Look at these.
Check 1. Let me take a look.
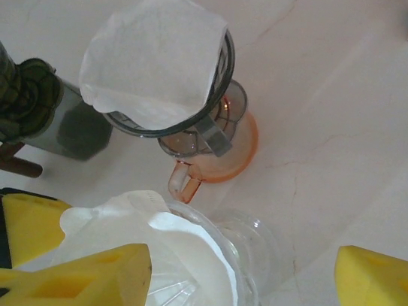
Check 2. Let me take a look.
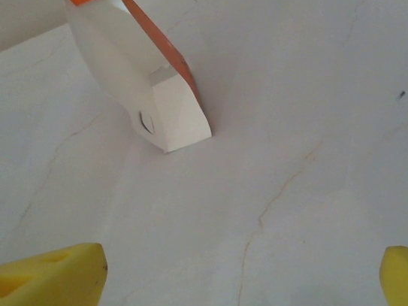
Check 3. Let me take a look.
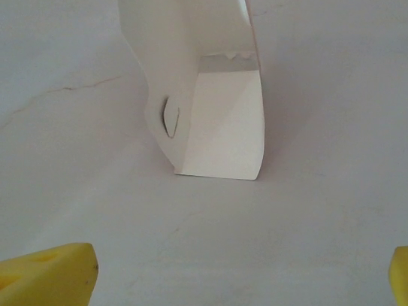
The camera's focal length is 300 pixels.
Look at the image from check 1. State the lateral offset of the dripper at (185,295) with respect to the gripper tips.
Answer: 39 mm to the left
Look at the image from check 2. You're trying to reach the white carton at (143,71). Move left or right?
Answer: Left
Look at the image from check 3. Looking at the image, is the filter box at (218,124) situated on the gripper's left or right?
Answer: Left
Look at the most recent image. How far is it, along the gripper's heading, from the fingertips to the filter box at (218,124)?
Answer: 140 mm
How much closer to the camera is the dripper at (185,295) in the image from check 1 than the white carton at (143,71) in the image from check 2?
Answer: 168 mm
